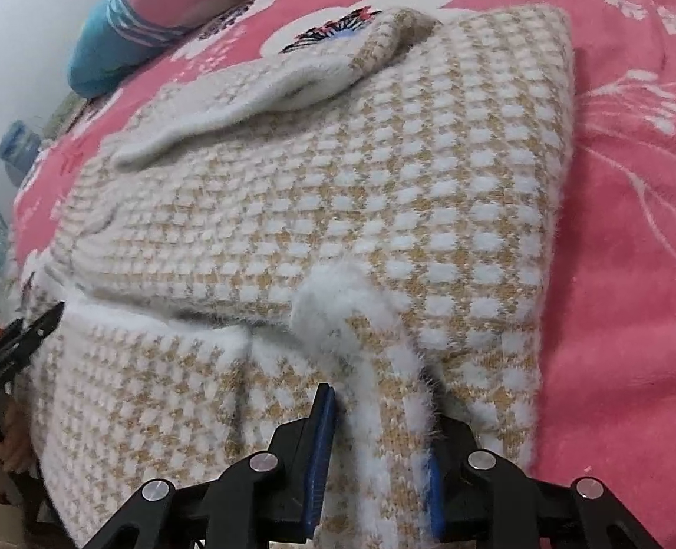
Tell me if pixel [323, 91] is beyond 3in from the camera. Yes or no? yes
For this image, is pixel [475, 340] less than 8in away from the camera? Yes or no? yes
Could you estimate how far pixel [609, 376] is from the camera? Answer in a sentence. It's roughly 3.6in from the lens.
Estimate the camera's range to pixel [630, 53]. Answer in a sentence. I'd say 5.2in.
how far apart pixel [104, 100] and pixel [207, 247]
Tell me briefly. About 36.3in, straight-line.
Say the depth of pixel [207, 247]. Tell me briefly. Looks like 6.1in.
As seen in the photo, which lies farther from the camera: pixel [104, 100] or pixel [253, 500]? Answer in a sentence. That's pixel [104, 100].
